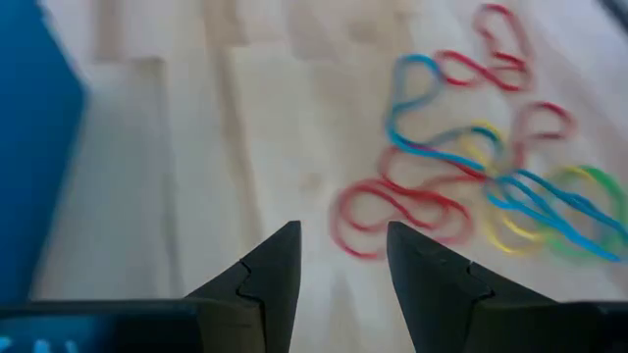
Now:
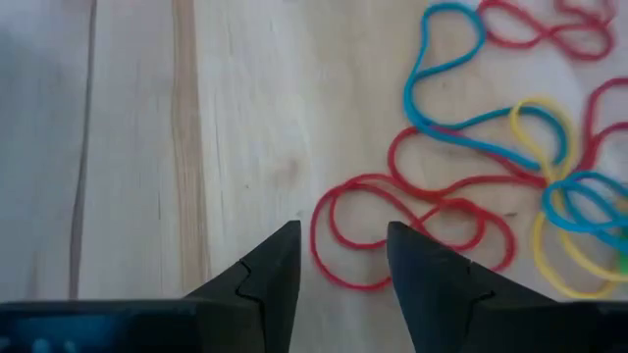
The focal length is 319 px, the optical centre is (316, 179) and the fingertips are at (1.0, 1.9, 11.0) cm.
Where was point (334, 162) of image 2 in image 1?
[341, 173]
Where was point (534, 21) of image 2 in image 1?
[476, 65]
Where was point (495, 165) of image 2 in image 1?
[453, 168]
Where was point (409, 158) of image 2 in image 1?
[393, 167]
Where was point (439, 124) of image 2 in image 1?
[412, 142]
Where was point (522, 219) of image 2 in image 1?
[473, 203]
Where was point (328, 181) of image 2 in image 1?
[339, 187]
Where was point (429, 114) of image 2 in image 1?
[405, 135]
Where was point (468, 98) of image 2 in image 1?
[431, 123]
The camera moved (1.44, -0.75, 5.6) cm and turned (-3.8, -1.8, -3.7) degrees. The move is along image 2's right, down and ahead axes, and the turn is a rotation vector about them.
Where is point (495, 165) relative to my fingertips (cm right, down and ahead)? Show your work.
Same point in image 1: (453, 168)
Lens distortion: small
Without the rotation = (453, 168) rotated by (3.8, 1.8, 3.7) degrees = (467, 156)
Parallax in x = 467 - 495 = -28 px
Pixels from centre = 467 - 316 = 151 px
Depth = (focal length * move right - pixels from centre * move ahead) / parallax = (319 * 1.44 - 151 * 5.6) / (-28) = (459.36 - 845.6) / (-28) = -386.24 / (-28) = 13.8 cm
Right of the camera = (x - centre x) * depth / focal length = (495 - 316) * 13.8 / 319 = 7.7 cm
Down from the camera = (y - centre y) * depth / focal length = (165 - 179) * 13.8 / 319 = -0.6 cm
Offset = (right, down, depth) - fingertips = (7.7, -0.6, 13.8) - (1.0, 1.9, 11.0) = (6.7, -2.5, 2.8) cm
Between the fingers? no
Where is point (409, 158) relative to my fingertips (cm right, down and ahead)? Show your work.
Same point in image 1: (393, 167)
Lens distortion: small
Without the rotation = (393, 167) rotated by (3.8, 1.8, 3.7) degrees = (405, 151)
Parallax in y = 151 - 158 = -7 px, too small to triangulate
Depth by eye ~ 13.2 cm
Right of the camera = (x - centre x) * depth / focal length = (409 - 316) * 13.2 / 319 = 3.8 cm
Down from the camera = (y - centre y) * depth / focal length = (158 - 179) * 13.2 / 319 = -0.9 cm
Offset = (right, down, depth) - fingertips = (3.8, -0.9, 13.2) - (1.0, 1.9, 11.0) = (2.8, -2.8, 2.2) cm
Between the fingers? no
